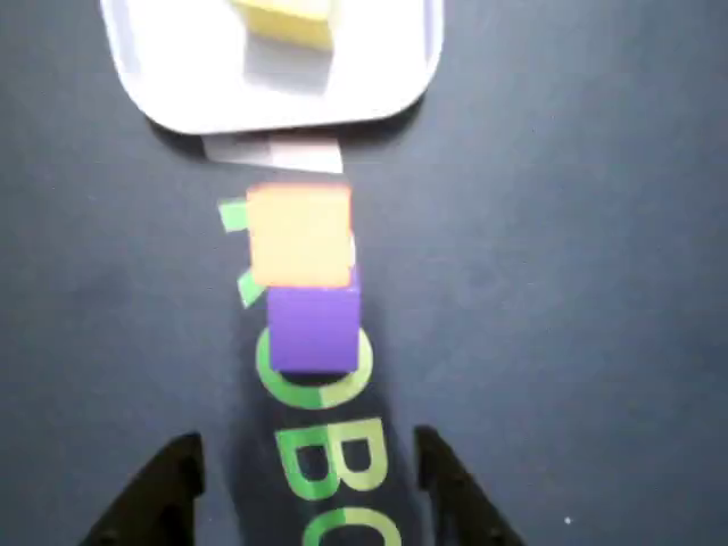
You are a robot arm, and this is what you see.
Prompt: Let me know the depth of the spot at (x=66, y=143).
Response: 0.168 m

Prompt: How far apart, point to point, are the spot at (x=402, y=55) and the spot at (x=38, y=84)?
Response: 0.155 m

Prompt: What's the camera depth reading for the spot at (x=38, y=84)?
Response: 0.164 m

Prompt: Range to the spot at (x=231, y=163)?
Response: 0.174 m

